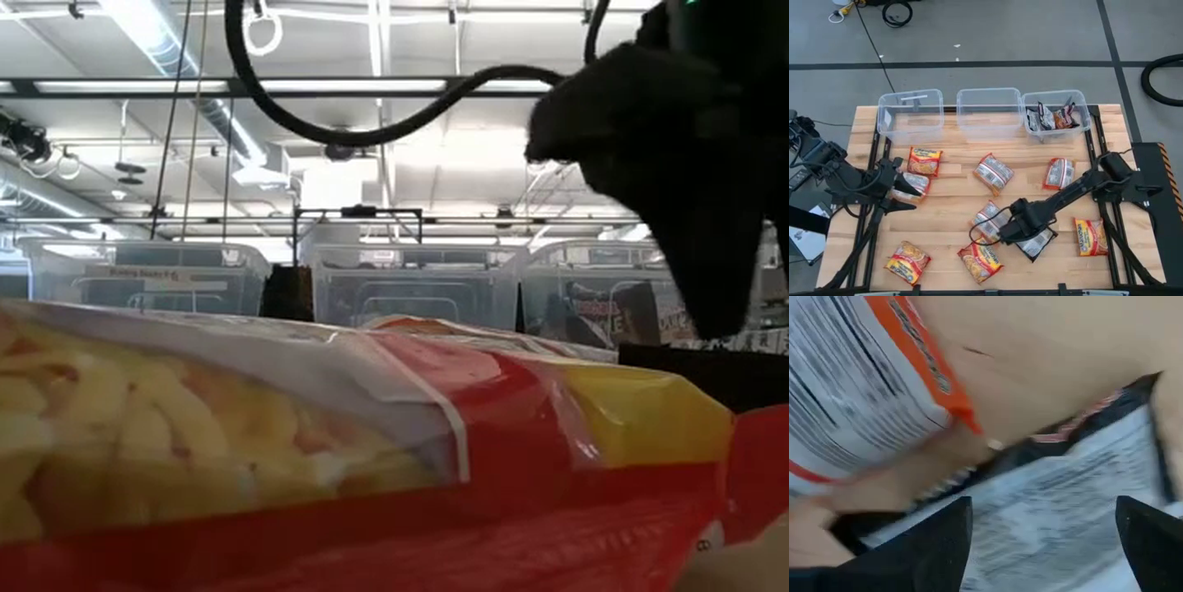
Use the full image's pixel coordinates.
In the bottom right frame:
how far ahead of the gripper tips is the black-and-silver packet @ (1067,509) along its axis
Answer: 2.5 centimeters
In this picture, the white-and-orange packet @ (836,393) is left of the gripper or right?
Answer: Left
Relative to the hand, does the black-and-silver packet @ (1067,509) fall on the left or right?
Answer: Right
